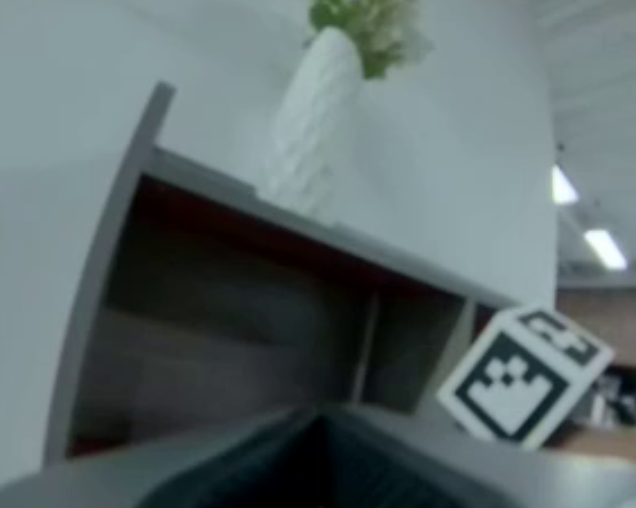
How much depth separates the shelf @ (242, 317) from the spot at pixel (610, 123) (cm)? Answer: 150.1
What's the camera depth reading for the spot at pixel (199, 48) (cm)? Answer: 31.4
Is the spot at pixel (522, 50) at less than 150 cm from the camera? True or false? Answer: true
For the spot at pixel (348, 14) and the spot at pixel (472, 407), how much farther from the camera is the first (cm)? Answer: 11.8
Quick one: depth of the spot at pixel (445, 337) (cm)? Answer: 31.9
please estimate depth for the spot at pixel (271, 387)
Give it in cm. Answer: 34.6
